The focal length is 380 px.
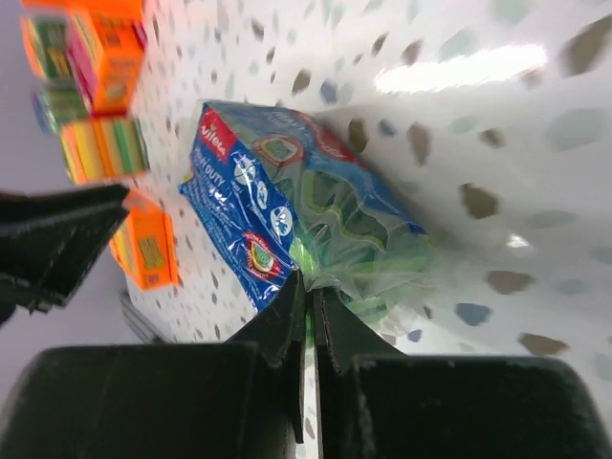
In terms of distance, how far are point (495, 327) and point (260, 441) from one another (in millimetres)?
166

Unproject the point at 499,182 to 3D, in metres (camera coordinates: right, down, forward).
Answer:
(0.080, -0.023, 0.161)

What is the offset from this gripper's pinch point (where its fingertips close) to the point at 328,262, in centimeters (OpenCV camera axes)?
(0.7, -0.8, -1.7)

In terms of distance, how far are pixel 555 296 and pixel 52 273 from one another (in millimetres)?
315

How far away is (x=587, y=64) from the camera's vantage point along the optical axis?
0.424ft

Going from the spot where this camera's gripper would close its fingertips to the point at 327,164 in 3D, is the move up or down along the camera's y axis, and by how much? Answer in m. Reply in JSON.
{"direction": "up", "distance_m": 0.048}

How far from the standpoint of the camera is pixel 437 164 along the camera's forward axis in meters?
0.181

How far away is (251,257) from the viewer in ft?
0.537

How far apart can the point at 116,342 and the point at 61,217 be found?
2.033 feet

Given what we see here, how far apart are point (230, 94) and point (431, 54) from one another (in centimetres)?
17.8

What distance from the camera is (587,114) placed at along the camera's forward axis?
133 millimetres

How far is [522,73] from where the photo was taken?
14.4 centimetres

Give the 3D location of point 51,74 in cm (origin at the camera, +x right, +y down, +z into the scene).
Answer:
(-34.6, -21.2, 48.9)

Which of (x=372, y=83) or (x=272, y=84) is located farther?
(x=272, y=84)

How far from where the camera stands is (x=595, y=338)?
14.8 cm

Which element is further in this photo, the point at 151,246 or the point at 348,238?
the point at 151,246

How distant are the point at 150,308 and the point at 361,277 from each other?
1.941 feet

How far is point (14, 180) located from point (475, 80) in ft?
2.385

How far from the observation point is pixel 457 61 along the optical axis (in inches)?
6.36

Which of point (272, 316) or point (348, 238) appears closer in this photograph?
point (272, 316)

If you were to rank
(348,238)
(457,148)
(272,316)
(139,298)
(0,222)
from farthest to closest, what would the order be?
(139,298) > (0,222) > (457,148) > (348,238) > (272,316)

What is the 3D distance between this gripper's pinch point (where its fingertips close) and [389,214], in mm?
42

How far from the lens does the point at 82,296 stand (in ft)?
2.369

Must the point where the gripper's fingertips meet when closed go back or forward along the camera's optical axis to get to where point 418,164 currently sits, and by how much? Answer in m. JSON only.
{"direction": "forward", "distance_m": 0.039}

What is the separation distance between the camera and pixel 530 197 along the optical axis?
15.4 cm

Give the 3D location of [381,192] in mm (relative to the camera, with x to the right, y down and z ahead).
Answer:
(30, -19, 166)

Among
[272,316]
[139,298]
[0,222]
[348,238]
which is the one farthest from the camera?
[139,298]
